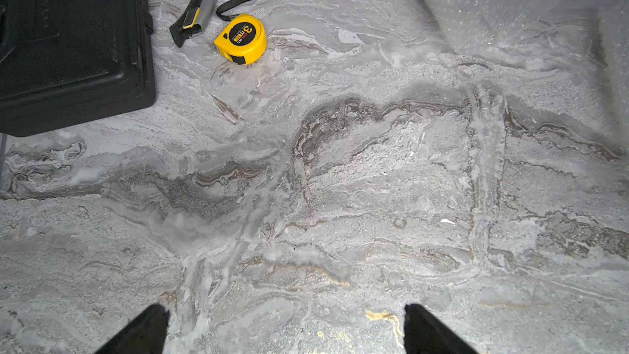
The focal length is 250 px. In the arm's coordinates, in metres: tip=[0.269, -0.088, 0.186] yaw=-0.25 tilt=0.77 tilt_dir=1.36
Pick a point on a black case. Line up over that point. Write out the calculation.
Black case: pixel (50, 46)
Going straight down, the gripper lands at: (294, 285)
Gap right in the image ≈ -0.276 m
Gap up in the image ≈ 0.244 m
Image right, in the arm's axes = (cos(yaw), sin(yaw)) = (cos(-0.25), sin(-0.25)) = (0.969, -0.247)
Image up, in the arm's axes = (-sin(yaw), cos(yaw)) = (0.247, 0.969)
Move = gap right × image right + gap up × image up = -0.276 × (0.969, -0.247) + 0.244 × (0.247, 0.969) = (-0.207, 0.305) m
Goal = tip + move = (0.269, -0.088) + (-0.207, 0.305) = (0.062, 0.217) m
Distance to move = √((-0.207)² + 0.305²) = 0.369 m
Lined up before moving (within 0.02 m)? 0.369 ≥ 0.02, so no
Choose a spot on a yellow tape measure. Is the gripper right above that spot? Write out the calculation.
Yellow tape measure: pixel (241, 38)
Going straight down, the gripper lands at: (294, 285)
Gap right in the image ≈ -0.063 m
Gap up in the image ≈ 0.277 m
Image right, in the arm's axes = (cos(yaw), sin(yaw)) = (cos(-0.25), sin(-0.25)) = (0.969, -0.247)
Image up, in the arm's axes = (-sin(yaw), cos(yaw)) = (0.247, 0.969)
Move = gap right × image right + gap up × image up = -0.063 × (0.969, -0.247) + 0.277 × (0.247, 0.969) = (0.007, 0.284) m
Goal = tip + move = (0.269, -0.088) + (0.007, 0.284) = (0.276, 0.196) m
Distance to move = √(0.007² + 0.284²) = 0.284 m
Lined up (within 0.02 m)? 0.284 ≥ 0.02, so no
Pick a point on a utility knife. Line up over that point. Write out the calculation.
Utility knife: pixel (197, 7)
Going straight down, the gripper lands at: (294, 285)
Gap right in the image ≈ -0.127 m
Gap up in the image ≈ 0.334 m
Image right, in the arm's axes = (cos(yaw), sin(yaw)) = (cos(-0.25), sin(-0.25)) = (0.969, -0.247)
Image up, in the arm's axes = (-sin(yaw), cos(yaw)) = (0.247, 0.969)
Move = gap right × image right + gap up × image up = -0.127 × (0.969, -0.247) + 0.334 × (0.247, 0.969) = (-0.041, 0.355) m
Goal = tip + move = (0.269, -0.088) + (-0.041, 0.355) = (0.228, 0.267) m
Distance to move = √((-0.041)² + 0.355²) = 0.357 m
Lined up before moving (within 0.02 m)? 0.357 ≥ 0.02, so no
